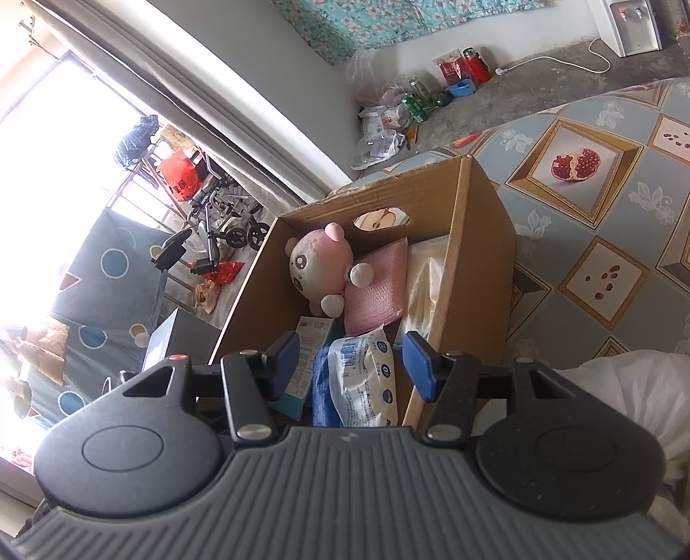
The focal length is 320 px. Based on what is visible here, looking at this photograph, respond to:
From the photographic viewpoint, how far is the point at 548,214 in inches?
11.88

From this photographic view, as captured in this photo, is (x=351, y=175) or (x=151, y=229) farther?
(x=151, y=229)

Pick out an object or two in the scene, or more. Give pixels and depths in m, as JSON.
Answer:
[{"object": "box", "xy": [483, 241], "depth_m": 0.242}, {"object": "wheelchair", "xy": [220, 219], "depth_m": 1.851}]

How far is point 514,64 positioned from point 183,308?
2700mm

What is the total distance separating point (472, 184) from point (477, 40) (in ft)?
5.20

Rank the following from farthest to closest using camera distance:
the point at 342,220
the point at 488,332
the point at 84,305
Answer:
the point at 84,305
the point at 342,220
the point at 488,332

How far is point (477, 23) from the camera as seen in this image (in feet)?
3.87

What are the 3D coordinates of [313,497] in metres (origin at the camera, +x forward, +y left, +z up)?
(0.040, 0.006, -0.037)

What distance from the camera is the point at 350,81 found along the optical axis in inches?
66.16

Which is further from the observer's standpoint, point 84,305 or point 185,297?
point 185,297

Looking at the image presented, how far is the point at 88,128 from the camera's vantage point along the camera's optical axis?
188.5cm

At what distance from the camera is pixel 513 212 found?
33.7 cm

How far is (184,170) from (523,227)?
2.17 m

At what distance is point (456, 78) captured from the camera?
1.47m

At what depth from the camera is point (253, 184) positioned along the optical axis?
178.0 cm

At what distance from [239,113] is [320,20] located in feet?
2.29

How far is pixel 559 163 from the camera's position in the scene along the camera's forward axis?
1.044 feet

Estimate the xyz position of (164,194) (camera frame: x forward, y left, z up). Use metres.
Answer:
(2.293, 1.525, 0.564)
